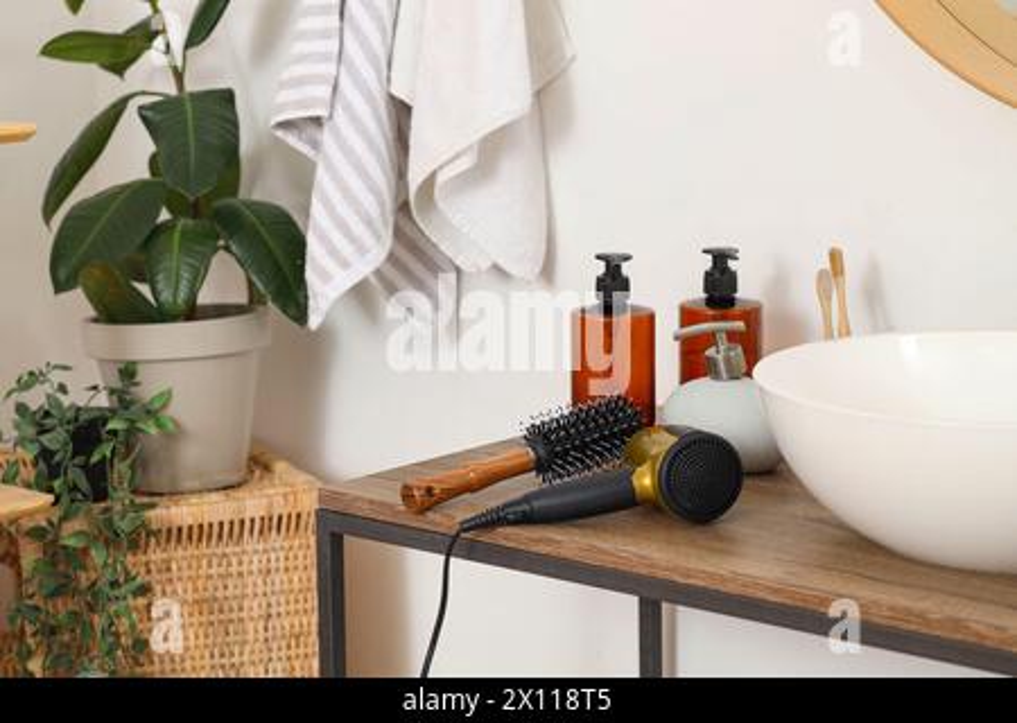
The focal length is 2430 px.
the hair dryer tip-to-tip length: 0.25 m
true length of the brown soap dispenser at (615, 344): 0.17 m
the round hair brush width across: 0.06 m
